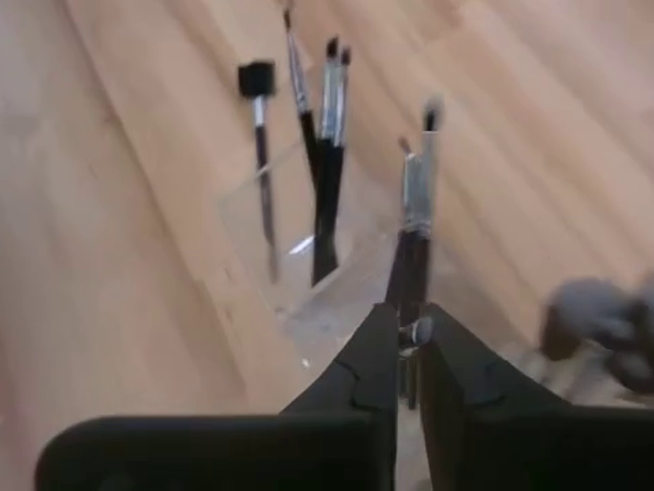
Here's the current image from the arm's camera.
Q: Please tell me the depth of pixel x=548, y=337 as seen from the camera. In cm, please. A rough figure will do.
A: Somewhere near 23 cm.
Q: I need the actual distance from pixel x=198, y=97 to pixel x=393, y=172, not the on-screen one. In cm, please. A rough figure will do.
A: Around 15 cm, point to point.
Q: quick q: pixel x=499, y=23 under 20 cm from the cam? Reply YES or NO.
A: NO
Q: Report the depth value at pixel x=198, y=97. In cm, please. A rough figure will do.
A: Roughly 31 cm from the viewpoint.
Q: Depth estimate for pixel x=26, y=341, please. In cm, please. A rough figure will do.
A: About 28 cm.
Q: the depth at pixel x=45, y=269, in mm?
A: Roughly 296 mm.
